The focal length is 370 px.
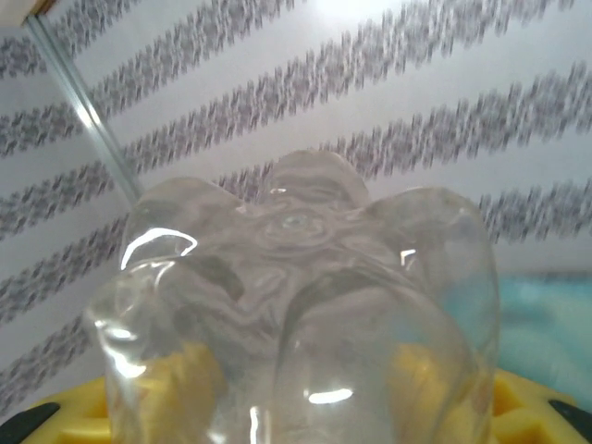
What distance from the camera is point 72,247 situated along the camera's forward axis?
749mm

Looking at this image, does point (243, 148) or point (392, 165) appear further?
point (243, 148)

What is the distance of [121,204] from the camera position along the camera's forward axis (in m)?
0.845

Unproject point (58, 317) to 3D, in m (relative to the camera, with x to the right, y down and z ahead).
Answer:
(-0.471, 0.182, 0.714)

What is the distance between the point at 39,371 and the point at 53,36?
67.4 centimetres

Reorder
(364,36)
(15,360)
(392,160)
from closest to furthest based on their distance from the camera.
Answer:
(364,36) → (392,160) → (15,360)

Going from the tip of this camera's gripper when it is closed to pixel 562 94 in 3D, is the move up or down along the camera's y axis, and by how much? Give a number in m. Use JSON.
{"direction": "up", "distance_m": 0.184}

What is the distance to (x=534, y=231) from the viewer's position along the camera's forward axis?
49.1cm

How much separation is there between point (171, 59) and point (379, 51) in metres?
0.381

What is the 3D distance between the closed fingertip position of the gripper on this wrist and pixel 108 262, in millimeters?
828

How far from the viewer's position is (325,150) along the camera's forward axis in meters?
0.587

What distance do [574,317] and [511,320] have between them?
63 millimetres

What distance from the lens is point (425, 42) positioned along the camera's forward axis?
0.449 metres

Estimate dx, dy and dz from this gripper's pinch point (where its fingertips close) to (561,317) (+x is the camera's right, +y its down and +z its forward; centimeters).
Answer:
(30.6, 7.1, 32.4)

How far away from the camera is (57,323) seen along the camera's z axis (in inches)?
28.00

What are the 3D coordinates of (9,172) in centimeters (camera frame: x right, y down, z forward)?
(-54.0, -10.1, 67.8)

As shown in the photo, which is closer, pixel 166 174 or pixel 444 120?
pixel 444 120

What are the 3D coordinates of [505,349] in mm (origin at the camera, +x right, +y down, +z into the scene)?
(259, 152, 446)

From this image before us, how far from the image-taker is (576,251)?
47.5 centimetres

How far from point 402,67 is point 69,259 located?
28.29 inches

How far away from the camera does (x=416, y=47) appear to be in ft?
1.497

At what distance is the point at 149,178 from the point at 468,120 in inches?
26.42

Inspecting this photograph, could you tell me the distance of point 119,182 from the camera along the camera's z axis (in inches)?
33.22

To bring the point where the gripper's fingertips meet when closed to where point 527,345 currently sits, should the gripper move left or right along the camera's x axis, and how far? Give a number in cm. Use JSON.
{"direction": "right", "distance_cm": 28.2}

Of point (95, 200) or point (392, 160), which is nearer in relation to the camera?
point (392, 160)

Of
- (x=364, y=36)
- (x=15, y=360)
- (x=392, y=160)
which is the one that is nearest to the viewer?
(x=364, y=36)

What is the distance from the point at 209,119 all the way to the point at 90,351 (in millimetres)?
537
